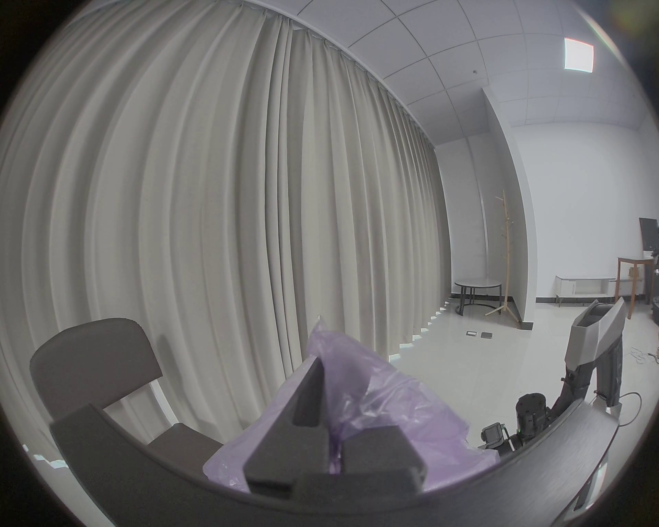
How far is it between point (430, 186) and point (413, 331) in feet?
6.278

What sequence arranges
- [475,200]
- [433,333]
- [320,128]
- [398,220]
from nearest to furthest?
[320,128] → [398,220] → [433,333] → [475,200]

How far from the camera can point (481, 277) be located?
2384 mm

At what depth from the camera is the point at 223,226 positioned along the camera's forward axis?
540mm

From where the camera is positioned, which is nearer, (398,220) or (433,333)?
(398,220)

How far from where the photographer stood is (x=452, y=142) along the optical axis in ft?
7.767

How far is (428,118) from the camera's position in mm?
1949

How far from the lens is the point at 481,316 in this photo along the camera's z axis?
6.077 ft

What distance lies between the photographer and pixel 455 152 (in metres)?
2.378

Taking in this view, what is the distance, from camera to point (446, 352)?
1304 mm

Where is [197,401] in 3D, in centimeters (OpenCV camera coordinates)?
(-48.2, 50.3, 44.7)

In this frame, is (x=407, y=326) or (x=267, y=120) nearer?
(x=267, y=120)

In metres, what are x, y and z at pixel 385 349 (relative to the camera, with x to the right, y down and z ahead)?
(0.428, 0.645, 1.224)

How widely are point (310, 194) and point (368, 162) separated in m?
0.627

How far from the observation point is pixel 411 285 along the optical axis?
1.499m

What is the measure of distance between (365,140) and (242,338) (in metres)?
1.433

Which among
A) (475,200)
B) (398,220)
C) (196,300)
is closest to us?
(196,300)

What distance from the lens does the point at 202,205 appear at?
565mm

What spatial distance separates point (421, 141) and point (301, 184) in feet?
8.203

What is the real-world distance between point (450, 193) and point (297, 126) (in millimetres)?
2994

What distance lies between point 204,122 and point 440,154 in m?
3.599

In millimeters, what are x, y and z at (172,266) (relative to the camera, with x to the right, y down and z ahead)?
(-486, 7, 439)

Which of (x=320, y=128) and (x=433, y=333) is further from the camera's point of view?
(x=433, y=333)
